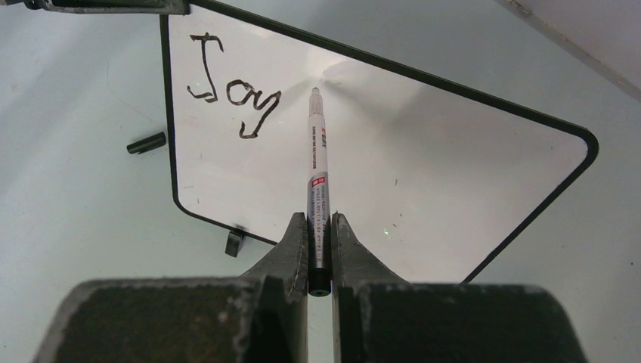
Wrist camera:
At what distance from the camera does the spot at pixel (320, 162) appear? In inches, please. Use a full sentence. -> The distance between the camera and the spot at pixel (320, 162) comes out to 6.4 in.
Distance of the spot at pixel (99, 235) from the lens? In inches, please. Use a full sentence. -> Relative to the camera, the spot at pixel (99, 235) sits at a depth of 13.7 in.
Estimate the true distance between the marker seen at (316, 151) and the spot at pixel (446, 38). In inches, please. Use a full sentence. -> Taking depth into account, the marker seen at (316, 151) and the spot at pixel (446, 38) are 13.2 in apart.
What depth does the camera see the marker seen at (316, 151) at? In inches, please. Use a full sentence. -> The z-distance from the camera to the marker seen at (316, 151) is 6.6 in.
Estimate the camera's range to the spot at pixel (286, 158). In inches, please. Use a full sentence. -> The distance from the camera to the spot at pixel (286, 158) is 10.7 in.
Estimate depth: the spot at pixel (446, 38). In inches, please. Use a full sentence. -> In this image, the depth of the spot at pixel (446, 38) is roughly 16.2 in.
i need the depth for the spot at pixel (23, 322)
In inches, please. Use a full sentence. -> In this image, the depth of the spot at pixel (23, 322) is roughly 13.0 in.
